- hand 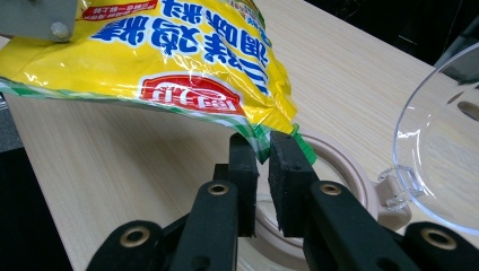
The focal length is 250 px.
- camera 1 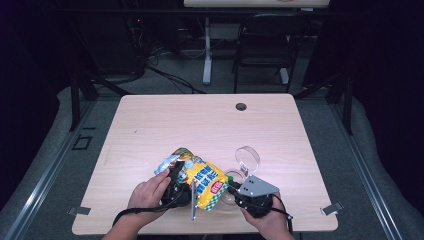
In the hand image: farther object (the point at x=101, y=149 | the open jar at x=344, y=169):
the point at x=101, y=149
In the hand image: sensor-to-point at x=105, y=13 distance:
12 cm
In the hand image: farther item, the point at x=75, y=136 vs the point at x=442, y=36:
the point at x=442, y=36
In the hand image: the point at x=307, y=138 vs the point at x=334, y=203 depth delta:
9 cm
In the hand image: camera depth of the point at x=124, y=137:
25 cm
